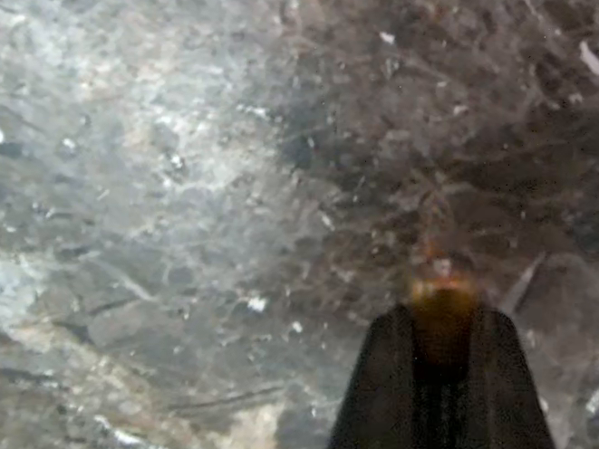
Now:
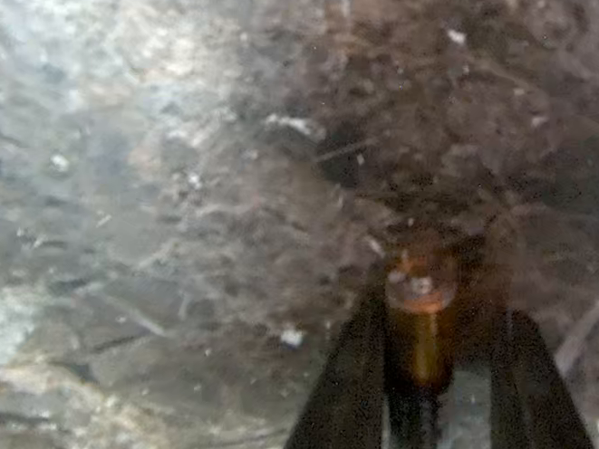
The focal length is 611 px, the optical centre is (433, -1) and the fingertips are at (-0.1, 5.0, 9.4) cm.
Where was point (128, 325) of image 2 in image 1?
[119, 290]
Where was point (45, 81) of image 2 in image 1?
[60, 77]
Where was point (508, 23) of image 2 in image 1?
[429, 26]
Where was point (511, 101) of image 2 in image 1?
[435, 92]
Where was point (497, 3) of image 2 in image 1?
[419, 9]
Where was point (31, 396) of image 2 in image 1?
[37, 355]
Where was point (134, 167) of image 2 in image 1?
[127, 149]
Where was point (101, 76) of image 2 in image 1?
[104, 72]
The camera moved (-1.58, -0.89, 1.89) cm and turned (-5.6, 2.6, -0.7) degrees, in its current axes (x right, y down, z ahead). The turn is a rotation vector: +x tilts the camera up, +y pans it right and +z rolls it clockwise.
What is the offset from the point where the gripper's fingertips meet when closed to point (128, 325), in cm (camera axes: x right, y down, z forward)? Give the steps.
In image 1: (119, 290)
Lens distortion: small
Without the rotation = (119, 290) rotated by (5.6, -2.6, 0.7) degrees = (94, 222)
Disparity in y = 222 - 325 = -103 px
Pixels from centre = 222 - (-1) = 223 px
Depth = (focal length * move down - pixels from centre * move ahead) / disparity = (611 * (-0.89) - 223 * 1.89) / (-103) = (-543.79 - 421.47) / (-103) = -965.26 / (-103) = 9.4 cm
Right of the camera: about -4.7 cm
Down from the camera: about 4.7 cm
From the fingertips = (right, down, depth) - fingertips = (-4.7, 4.7, 9.4) - (-0.1, 5.0, 9.4) = (-4.6, -0.3, 0.0) cm
Between the fingers? maybe
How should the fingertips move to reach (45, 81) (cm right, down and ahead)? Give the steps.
In image 1: (60, 77)
Lens distortion: small
Without the rotation = (60, 77) rotated by (5.6, -2.6, 0.7) degrees = (23, 13)
Disparity in y = 13 - 81 = -68 px
Pixels from centre = 13 - (-1) = 14 px
Depth = (focal length * move down - pixels from centre * move ahead) / disparity = (611 * (-0.89) - 14 * 1.89) / (-68) = (-543.79 - 26.46) / (-68) = -570.25 / (-68) = 8.4 cm
Right of the camera = (x - centre x) * depth / focal length = (45 - 433) * 8.4 / 611 = -5.3 cm
Down from the camera = (y - centre y) * depth / focal length = (81 - (-1)) * 8.4 / 611 = 1.1 cm
From the fingertips = (right, down, depth) - fingertips = (-5.3, 1.1, 8.4) - (-0.1, 5.0, 9.4) = (-5.2, -3.9, -1.0) cm
Between the fingers? no
